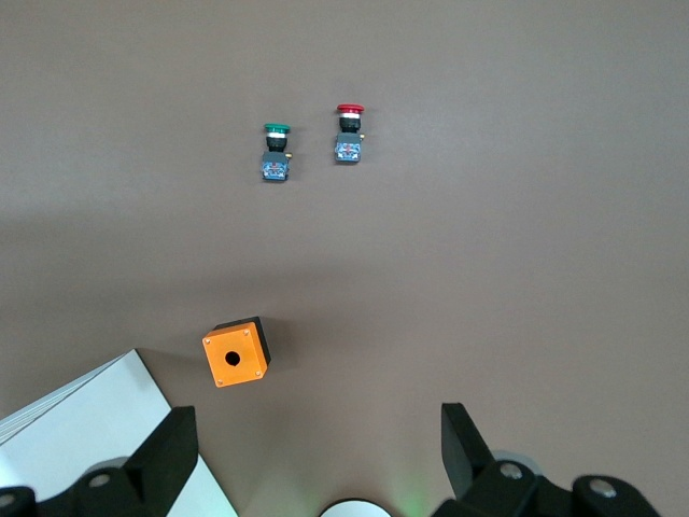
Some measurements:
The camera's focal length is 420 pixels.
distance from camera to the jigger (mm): Not in this picture.
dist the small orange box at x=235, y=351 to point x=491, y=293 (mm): 394
